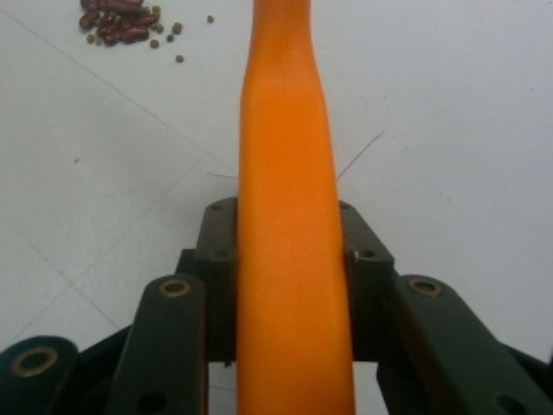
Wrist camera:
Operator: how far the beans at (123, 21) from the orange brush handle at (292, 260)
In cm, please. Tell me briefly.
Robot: About 22.6 centimeters apart.
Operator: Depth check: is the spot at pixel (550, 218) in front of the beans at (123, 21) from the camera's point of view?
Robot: yep
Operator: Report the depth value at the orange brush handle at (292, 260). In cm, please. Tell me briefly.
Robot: That's 7.9 centimeters.
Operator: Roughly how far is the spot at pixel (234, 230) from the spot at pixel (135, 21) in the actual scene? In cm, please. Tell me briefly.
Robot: Roughly 20.8 centimeters.
